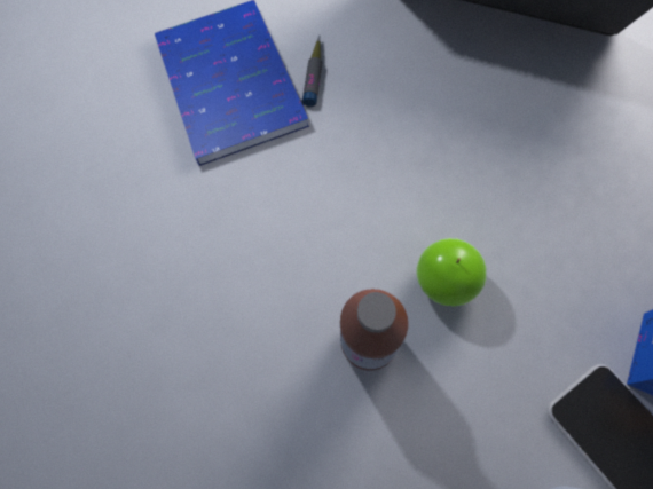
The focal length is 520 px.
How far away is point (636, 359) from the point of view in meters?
0.524

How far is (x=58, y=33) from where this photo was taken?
70.4cm

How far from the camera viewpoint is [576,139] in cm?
62.0

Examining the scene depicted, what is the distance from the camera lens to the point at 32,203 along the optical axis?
0.612 metres

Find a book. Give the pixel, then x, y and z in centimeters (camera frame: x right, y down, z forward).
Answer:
(229,83), at (-12.4, -20.5, 64.2)

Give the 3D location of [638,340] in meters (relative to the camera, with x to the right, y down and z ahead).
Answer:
(0.305, 0.093, 0.535)

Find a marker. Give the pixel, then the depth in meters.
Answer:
[313, 77], 0.640 meters

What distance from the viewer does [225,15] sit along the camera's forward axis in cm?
68.1

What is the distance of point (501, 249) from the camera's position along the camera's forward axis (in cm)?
57.6

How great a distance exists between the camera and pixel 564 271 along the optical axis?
0.565 metres

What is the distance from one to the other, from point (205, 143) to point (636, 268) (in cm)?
49.3

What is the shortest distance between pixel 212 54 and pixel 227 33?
0.038 meters

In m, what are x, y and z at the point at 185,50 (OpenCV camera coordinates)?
(-0.188, -0.256, 0.662)

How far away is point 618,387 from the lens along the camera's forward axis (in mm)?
516

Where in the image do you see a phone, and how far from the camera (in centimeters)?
(636,448), 49.8 centimeters

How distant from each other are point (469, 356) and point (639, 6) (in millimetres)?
409
